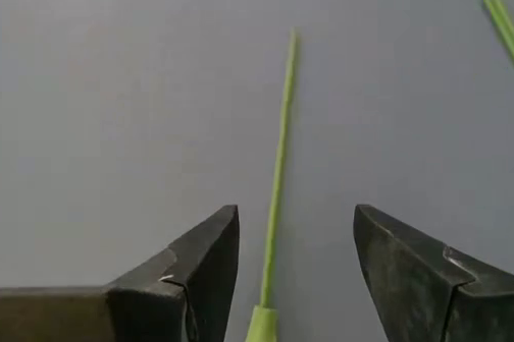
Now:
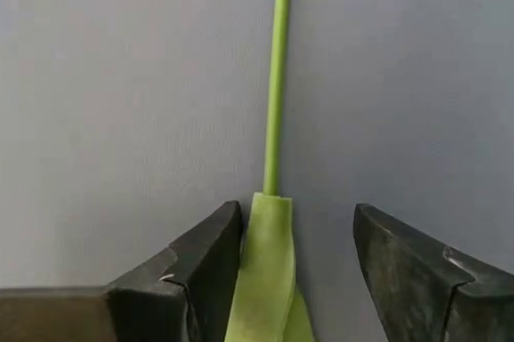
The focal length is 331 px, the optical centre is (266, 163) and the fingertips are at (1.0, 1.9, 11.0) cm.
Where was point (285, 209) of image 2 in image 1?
[272, 321]
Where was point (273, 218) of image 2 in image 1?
[263, 329]
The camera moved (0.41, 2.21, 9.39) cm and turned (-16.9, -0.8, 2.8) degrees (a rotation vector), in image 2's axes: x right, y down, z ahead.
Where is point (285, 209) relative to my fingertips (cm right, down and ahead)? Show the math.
Same point in image 1: (272, 321)
Lens distortion: too large to triangulate
Depth by eye ≈ 10.3 cm
Right of the camera = (x - centre x) * depth / focal length = (285 - 266) * 10.3 / 331 = 0.6 cm
Down from the camera = (y - centre y) * depth / focal length = (209 - 163) * 10.3 / 331 = 1.4 cm
From the fingertips = (right, down, depth) - fingertips = (0.6, 1.4, 10.3) - (1.0, 1.9, 11.0) = (-0.4, -0.5, -0.7) cm
Between the fingers? yes
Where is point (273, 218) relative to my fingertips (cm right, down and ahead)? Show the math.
Same point in image 1: (263, 329)
Lens distortion: too large to triangulate
Depth by eye ≈ 10.2 cm
Right of the camera = (x - centre x) * depth / focal length = (273 - 266) * 10.2 / 331 = 0.2 cm
Down from the camera = (y - centre y) * depth / focal length = (218 - 163) * 10.2 / 331 = 1.7 cm
From the fingertips = (right, down, depth) - fingertips = (0.2, 1.7, 10.2) - (1.0, 1.9, 11.0) = (-0.8, -0.2, -0.8) cm
Between the fingers? yes
